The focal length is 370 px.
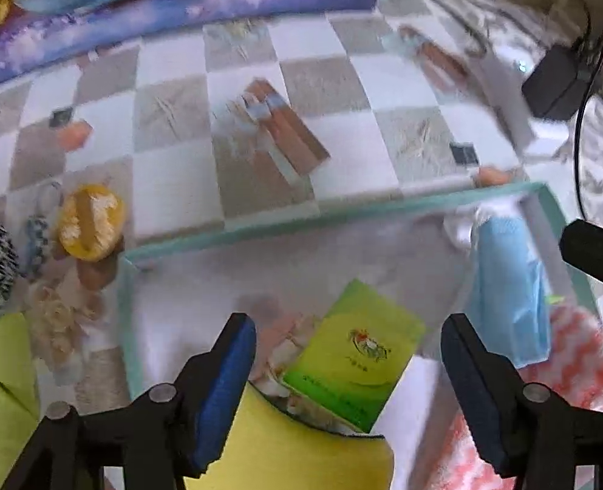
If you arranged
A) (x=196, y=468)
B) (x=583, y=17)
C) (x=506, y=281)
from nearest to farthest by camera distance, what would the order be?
(x=196, y=468) → (x=506, y=281) → (x=583, y=17)

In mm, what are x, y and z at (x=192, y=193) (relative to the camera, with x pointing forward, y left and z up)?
(245, 75, 34)

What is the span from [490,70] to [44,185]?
1.360 feet

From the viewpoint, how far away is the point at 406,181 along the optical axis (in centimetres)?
26.1

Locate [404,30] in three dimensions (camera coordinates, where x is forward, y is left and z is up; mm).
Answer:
(325, -100, 219)

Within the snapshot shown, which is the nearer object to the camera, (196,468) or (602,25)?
(196,468)

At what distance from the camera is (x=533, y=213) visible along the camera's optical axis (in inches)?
9.84

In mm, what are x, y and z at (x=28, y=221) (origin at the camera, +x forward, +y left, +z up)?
(231, 212, 15)

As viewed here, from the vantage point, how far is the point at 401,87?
11.48 inches

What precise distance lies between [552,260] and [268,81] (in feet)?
0.88

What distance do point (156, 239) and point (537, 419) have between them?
0.23 meters

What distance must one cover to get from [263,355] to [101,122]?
223 millimetres

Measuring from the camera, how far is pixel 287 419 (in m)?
0.17

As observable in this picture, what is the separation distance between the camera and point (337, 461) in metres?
0.16

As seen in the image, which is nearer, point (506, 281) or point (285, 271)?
point (506, 281)

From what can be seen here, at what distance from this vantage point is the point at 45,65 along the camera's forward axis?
288 millimetres

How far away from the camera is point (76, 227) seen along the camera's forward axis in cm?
21.6

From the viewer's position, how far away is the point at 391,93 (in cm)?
28.8

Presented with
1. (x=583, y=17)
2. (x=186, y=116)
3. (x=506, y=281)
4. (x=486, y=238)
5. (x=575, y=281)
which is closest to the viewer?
(x=506, y=281)

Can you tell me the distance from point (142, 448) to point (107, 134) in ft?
0.87

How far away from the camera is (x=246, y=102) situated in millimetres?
274

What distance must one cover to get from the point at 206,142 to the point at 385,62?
0.577 feet

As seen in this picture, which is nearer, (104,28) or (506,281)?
(506,281)
